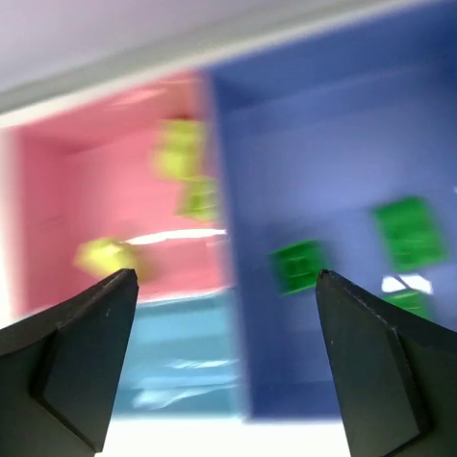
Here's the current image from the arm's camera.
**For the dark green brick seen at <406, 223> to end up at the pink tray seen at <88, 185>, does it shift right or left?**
left

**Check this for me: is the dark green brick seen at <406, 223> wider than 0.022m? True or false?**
True.

